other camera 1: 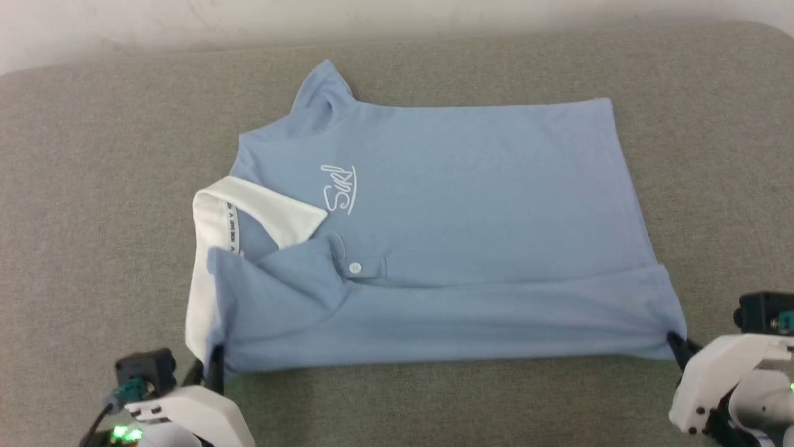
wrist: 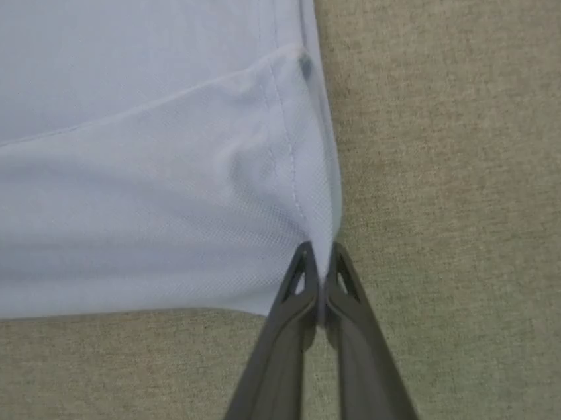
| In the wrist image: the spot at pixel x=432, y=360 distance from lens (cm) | 12 |
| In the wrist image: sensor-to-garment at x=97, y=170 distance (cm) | 15 |
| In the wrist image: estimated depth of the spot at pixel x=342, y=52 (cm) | 14 |
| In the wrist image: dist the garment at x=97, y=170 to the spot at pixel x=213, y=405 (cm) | 11 |
